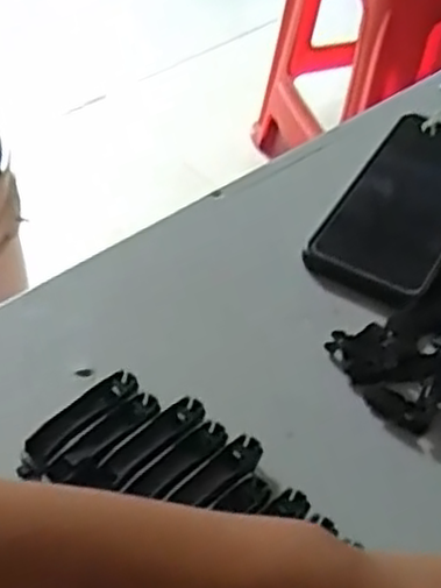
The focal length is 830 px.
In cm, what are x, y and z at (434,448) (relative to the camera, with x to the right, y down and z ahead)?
(11.3, 8.1, 43.5)

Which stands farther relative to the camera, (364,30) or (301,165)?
(364,30)

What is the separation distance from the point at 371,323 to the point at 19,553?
29.5 centimetres

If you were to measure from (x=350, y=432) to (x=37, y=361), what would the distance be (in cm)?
18.5

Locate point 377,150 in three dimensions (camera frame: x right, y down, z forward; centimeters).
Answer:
(10.8, -9.8, 58.2)

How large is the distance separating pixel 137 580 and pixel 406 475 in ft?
0.726

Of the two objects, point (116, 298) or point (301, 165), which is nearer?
point (116, 298)

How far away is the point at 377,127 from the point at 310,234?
123 millimetres

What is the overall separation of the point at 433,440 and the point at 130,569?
23.7cm

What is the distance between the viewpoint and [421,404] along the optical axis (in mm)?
446

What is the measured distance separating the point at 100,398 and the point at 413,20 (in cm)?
85.7

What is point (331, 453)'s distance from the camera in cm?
44.2

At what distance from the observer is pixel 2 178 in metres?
0.910

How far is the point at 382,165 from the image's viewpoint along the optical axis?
1.879 feet

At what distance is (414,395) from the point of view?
1.469ft

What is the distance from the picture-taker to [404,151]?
58.4 cm

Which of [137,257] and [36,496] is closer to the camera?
[36,496]

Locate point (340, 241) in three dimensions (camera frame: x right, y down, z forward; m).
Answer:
(0.074, -0.032, 0.522)

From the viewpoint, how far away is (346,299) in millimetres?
495

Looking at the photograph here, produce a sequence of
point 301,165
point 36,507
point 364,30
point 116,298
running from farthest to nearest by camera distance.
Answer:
point 364,30 > point 301,165 > point 116,298 > point 36,507

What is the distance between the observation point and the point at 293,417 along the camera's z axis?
45.3cm

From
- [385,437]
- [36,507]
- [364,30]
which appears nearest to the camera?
[36,507]

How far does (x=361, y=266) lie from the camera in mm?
511
